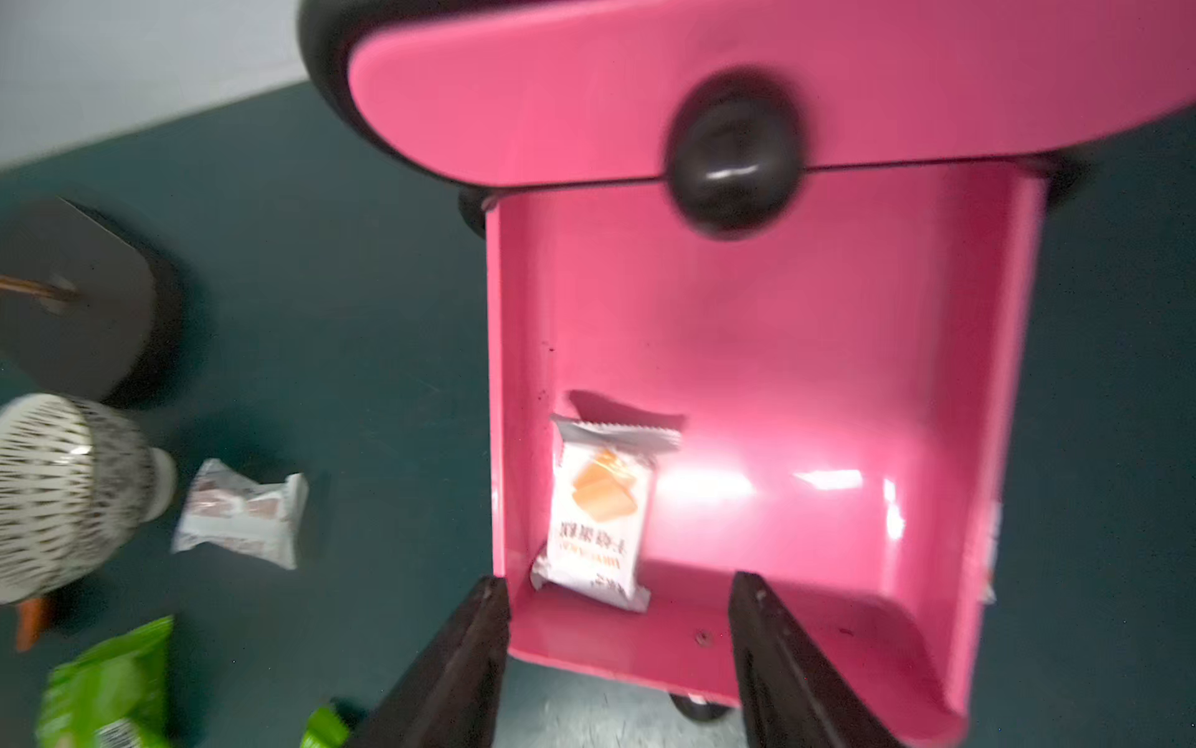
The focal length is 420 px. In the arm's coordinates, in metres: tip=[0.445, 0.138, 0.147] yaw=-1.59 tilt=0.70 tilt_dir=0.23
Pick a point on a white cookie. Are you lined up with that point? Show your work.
White cookie: at (598, 512)
Going straight down, the gripper lands at: (651, 535)
Offset right in the picture ≈ -0.021 m
Offset up in the picture ≈ 0.010 m
Picture right, in the arm's axes = (cos(yaw), sin(yaw)) = (cos(-1.59), sin(-1.59)) = (-0.019, -1.000)
Picture up, in the arm's axes = (-sin(yaw), cos(yaw)) = (1.000, -0.019)
Move = offset right × picture right + offset up × picture up = -0.021 × (-0.019, -1.000) + 0.010 × (1.000, -0.019) = (0.010, 0.021) m
Goal = tip + move = (0.445, 0.138) + (0.010, 0.021) = (0.455, 0.159) m
Length of the move = √(0.010² + 0.021²) = 0.023 m
Lined up (within 0.02 m)? 0.023 ≥ 0.02, so no
